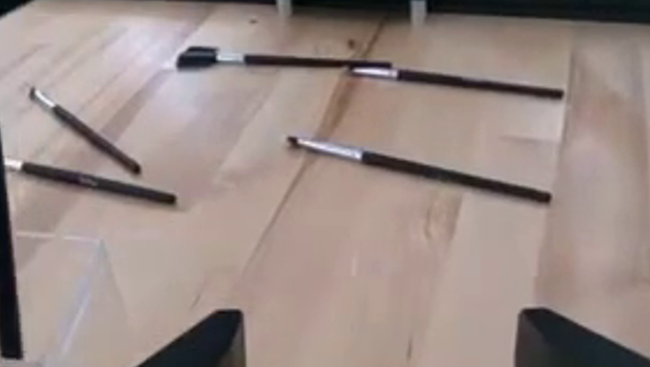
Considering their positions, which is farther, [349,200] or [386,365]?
[349,200]

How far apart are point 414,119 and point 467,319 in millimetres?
166

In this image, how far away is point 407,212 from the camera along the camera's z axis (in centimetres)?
38.5

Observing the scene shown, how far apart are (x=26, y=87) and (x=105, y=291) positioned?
9.35 inches

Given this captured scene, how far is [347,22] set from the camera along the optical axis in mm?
574

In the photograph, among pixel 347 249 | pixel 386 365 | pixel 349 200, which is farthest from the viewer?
pixel 349 200

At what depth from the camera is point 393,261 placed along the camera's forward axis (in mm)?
356

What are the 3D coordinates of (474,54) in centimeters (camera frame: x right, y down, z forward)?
(10.2, -8.7, 51.8)

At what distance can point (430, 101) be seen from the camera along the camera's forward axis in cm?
47.3

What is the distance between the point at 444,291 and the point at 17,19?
46.0 cm

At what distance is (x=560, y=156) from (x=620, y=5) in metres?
0.186

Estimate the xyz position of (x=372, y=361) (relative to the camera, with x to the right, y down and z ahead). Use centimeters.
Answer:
(2.0, 7.3, 30.7)

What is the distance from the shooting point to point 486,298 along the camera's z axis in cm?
33.1

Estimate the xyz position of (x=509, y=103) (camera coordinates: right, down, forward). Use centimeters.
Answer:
(11.3, -4.9, 46.4)

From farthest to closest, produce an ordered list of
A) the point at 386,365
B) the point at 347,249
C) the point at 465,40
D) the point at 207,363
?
the point at 465,40 > the point at 347,249 > the point at 386,365 > the point at 207,363

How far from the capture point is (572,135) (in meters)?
0.430

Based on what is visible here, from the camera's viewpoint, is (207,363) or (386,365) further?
(386,365)

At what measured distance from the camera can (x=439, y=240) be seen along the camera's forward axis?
0.364m

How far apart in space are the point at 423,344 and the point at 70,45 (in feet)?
1.300

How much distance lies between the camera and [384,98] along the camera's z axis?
18.89 inches

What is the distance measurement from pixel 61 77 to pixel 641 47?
1.317 feet

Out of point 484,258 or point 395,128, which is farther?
point 395,128

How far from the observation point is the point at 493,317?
1.056ft
